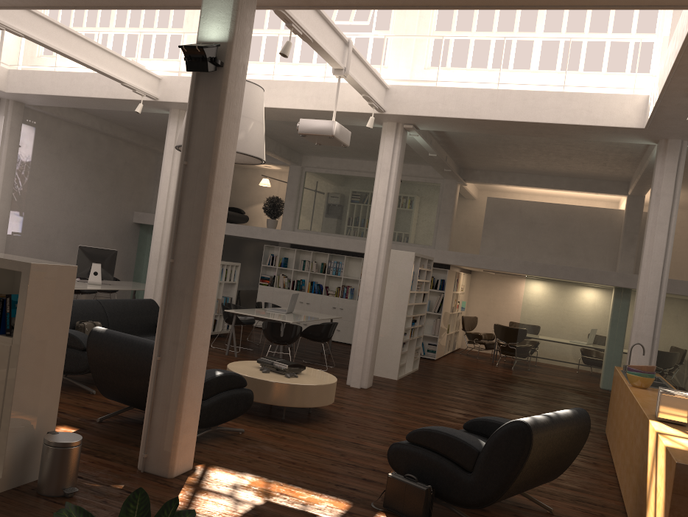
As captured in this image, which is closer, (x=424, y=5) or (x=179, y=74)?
(x=424, y=5)

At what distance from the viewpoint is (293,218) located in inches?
779

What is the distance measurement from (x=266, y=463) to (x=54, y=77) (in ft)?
35.2

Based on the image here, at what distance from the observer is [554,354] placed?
54.8 ft

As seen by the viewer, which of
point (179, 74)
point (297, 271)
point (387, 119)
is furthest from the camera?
point (297, 271)

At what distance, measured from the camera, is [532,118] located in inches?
423

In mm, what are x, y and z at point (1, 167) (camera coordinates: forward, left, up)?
(15359, 8072, 2154)

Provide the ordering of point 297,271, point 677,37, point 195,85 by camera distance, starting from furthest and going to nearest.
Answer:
point 297,271 > point 677,37 > point 195,85

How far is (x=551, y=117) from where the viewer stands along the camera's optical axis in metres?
10.6

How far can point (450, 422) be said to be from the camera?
407 inches

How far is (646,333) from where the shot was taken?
419 inches

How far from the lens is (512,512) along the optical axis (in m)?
6.63

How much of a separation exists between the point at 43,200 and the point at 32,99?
3.05 m

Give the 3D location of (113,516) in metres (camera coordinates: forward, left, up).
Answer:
(5.20, 1.85, -2.07)

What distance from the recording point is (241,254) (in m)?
24.7

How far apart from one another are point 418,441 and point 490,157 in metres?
10.9

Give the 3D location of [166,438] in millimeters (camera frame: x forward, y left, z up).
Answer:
(6220, 1705, -1723)

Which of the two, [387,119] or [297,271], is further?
[297,271]

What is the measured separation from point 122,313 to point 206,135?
572 centimetres

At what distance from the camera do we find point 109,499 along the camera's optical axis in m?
5.51

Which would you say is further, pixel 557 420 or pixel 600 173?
pixel 600 173

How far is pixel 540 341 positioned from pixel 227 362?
328 inches

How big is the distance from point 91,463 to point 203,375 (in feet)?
4.44
